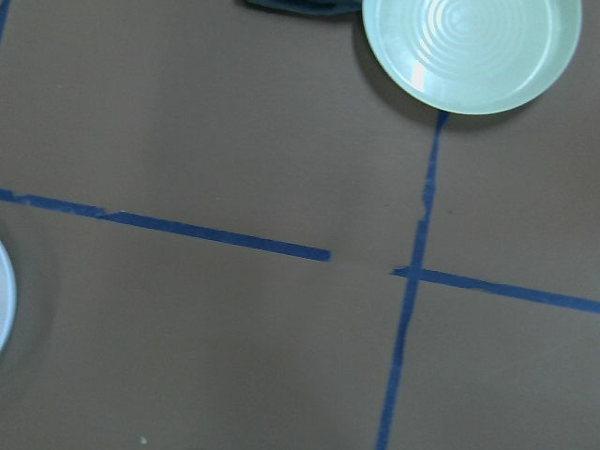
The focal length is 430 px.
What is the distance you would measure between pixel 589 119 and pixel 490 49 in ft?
0.345

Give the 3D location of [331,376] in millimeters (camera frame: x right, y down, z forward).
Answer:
(26, 126, 355)

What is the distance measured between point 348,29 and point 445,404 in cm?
33.0

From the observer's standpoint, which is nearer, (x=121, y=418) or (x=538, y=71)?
(x=121, y=418)

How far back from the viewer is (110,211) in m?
0.367

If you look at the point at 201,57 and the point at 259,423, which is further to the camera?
the point at 201,57

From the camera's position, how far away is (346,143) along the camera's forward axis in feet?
1.223

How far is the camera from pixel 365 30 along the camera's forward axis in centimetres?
38.3

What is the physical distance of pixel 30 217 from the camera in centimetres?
36.5

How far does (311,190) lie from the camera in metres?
0.369

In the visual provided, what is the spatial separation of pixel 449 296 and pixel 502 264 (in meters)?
0.052

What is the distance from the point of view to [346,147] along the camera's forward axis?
1.221 ft

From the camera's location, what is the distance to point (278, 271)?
363 mm

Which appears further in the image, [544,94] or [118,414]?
[544,94]

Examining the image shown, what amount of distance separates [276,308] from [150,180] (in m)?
0.153

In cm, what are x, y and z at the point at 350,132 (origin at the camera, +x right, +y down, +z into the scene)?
(4.3, -7.8, 37.4)

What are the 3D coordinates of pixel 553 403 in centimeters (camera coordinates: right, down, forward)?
(20.8, 14.8, 35.4)

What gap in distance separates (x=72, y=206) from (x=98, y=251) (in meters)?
0.045

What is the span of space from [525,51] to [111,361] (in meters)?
0.443

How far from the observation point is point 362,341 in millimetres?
358

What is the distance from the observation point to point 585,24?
1.262 feet
